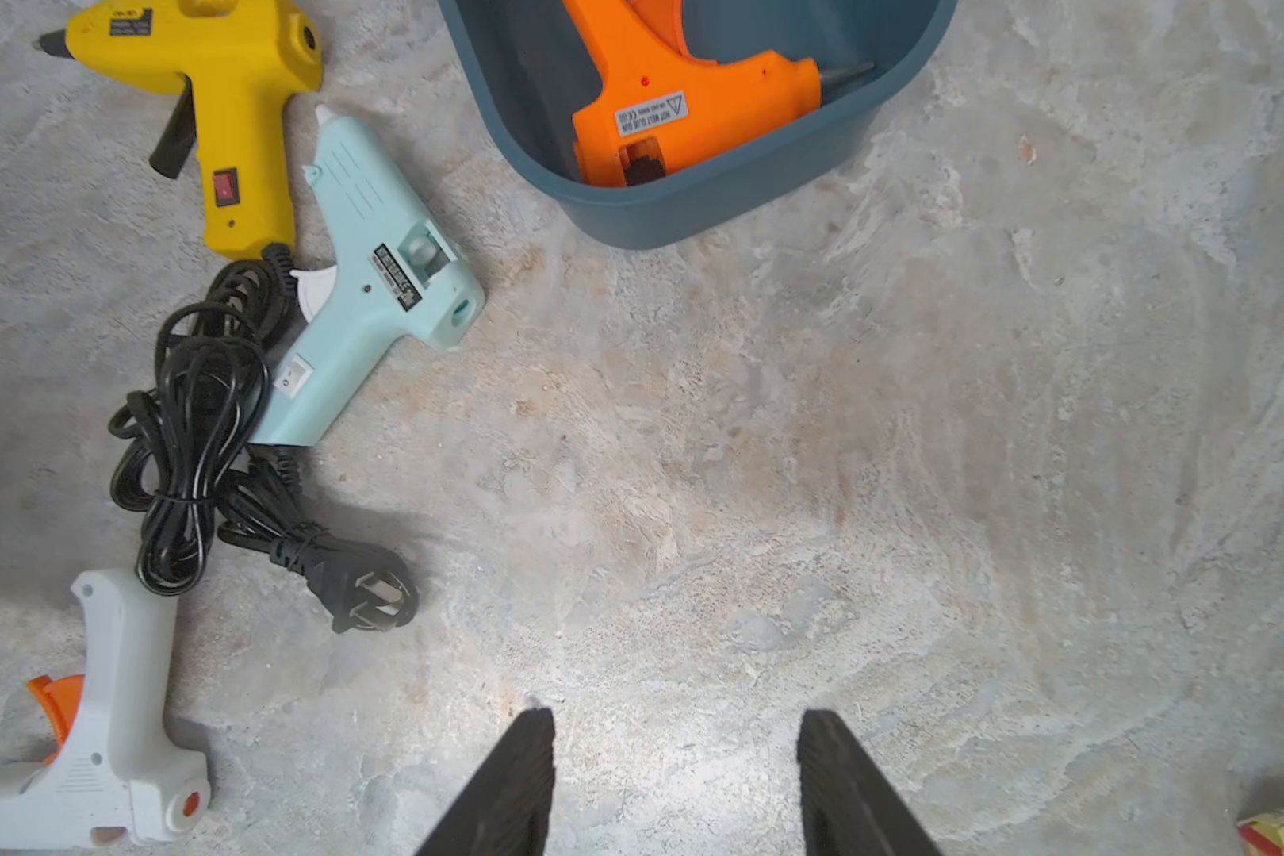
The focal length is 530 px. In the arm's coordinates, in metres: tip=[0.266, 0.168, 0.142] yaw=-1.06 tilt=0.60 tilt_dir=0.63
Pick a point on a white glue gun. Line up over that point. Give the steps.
White glue gun: pixel (120, 707)
Spot straight below the gripper: (703, 599)
Error right in the image ≈ -0.246 m
Error up in the image ≈ -0.044 m
Image right, in the arm's axes = (cos(yaw), sin(yaw)) = (cos(-1.06), sin(-1.06)) = (0.489, -0.872)
Image up, in the arm's axes = (-sin(yaw), cos(yaw)) = (0.872, 0.489)
Move = error right * image right + error up * image up = -0.246 * (0.489, -0.872) + (-0.044) * (0.872, 0.489) = (-0.159, 0.193) m
New position = tip + move = (0.266, 0.168) + (-0.159, 0.193) = (0.107, 0.361) m
Length of the move = sqrt((-0.159)^2 + 0.193^2) = 0.250 m
Lined up before the move (within 0.02 m)? 0.250 >= 0.02, so no
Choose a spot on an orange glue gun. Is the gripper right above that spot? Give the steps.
Orange glue gun: pixel (660, 88)
Spot straight below the gripper: (703, 599)
Error right in the image ≈ -0.017 m
Error up in the image ≈ 0.193 m
Image right, in the arm's axes = (cos(yaw), sin(yaw)) = (cos(-1.06), sin(-1.06)) = (0.489, -0.872)
Image up, in the arm's axes = (-sin(yaw), cos(yaw)) = (0.872, 0.489)
Move = error right * image right + error up * image up = -0.017 * (0.489, -0.872) + 0.193 * (0.872, 0.489) = (0.160, 0.109) m
New position = tip + move = (0.266, 0.168) + (0.160, 0.109) = (0.426, 0.277) m
Length of the move = sqrt(0.160^2 + 0.109^2) = 0.194 m
Lined up (within 0.02 m)? 0.194 >= 0.02, so no
